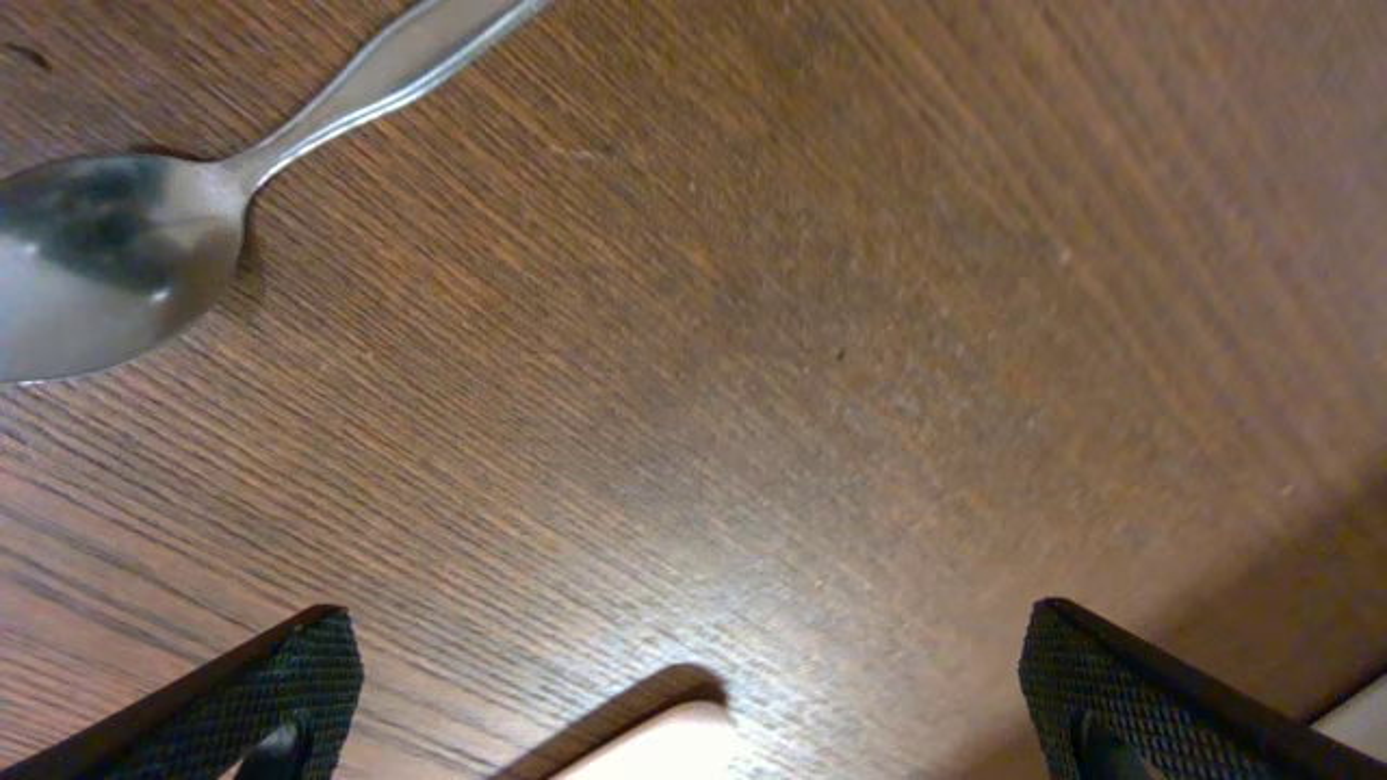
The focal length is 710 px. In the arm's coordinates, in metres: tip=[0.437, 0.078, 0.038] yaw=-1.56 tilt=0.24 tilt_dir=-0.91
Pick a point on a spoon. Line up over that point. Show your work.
Spoon: pixel (122, 226)
Where the gripper would land: (645, 489)
Gap right in the image ≈ -0.077 m
Gap up in the image ≈ 0.052 m
Image right, in the arm's axes = (cos(yaw), sin(yaw)) = (cos(-1.56), sin(-1.56)) = (0.011, -1.000)
Image up, in the arm's axes = (-sin(yaw), cos(yaw)) = (1.000, 0.011)
Move = gap right × image right + gap up × image up = -0.077 × (0.011, -1.000) + 0.052 × (1.000, 0.011) = (0.051, 0.078) m
New position = tip + move = (0.437, 0.078) + (0.051, 0.078) = (0.488, 0.156) m
Length of the move = √(0.051² + 0.078²) = 0.093 m
Already lined up (within 0.02 m)? 0.093 ≥ 0.02, so no
